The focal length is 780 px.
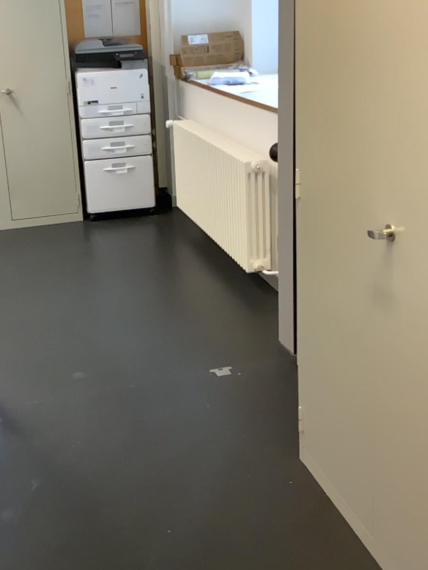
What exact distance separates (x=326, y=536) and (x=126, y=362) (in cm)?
136

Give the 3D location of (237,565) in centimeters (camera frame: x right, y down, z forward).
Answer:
(6, 77, 222)

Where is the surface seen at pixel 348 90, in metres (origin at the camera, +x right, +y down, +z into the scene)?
(0.34, -0.49, 1.97)

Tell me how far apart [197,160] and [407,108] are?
3032mm

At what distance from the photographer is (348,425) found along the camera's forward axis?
7.48ft

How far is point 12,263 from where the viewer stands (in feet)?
15.3

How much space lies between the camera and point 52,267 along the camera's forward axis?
15.2 feet

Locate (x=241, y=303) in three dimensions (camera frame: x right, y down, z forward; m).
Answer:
(0.14, 0.10, 4.03)

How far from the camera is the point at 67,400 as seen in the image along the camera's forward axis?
123 inches

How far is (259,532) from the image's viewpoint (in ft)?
7.70

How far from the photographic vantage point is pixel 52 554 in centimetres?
227

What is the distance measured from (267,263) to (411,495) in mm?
1785

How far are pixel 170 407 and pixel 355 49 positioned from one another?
1641 millimetres

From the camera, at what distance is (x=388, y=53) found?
174 cm

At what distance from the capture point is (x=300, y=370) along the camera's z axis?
2.52m

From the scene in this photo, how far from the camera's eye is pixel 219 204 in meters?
4.42
